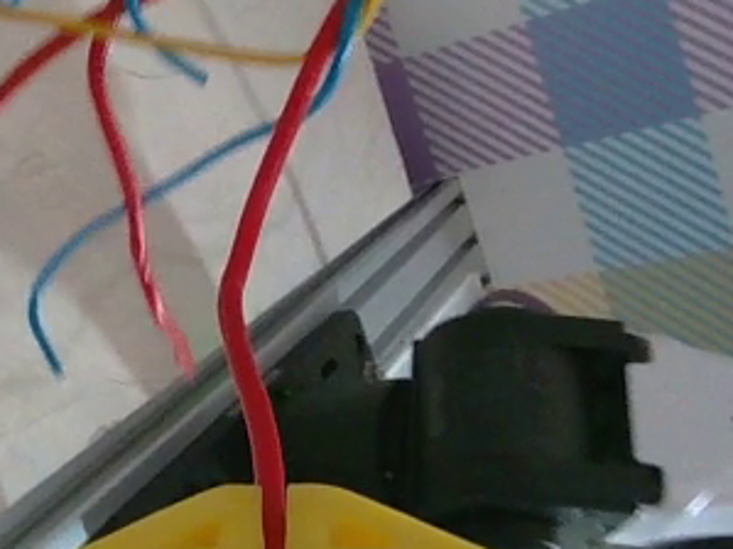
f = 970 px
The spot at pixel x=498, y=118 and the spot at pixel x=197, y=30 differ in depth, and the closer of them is the spot at pixel x=197, y=30.
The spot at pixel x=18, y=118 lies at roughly 0.316 meters from the camera.
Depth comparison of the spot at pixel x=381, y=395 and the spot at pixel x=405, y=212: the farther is the spot at pixel x=405, y=212.
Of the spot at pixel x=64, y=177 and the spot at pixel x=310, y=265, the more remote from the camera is the spot at pixel x=310, y=265.
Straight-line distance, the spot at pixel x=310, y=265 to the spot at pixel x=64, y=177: 0.169 meters.
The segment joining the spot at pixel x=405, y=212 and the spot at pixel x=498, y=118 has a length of 0.099 meters.
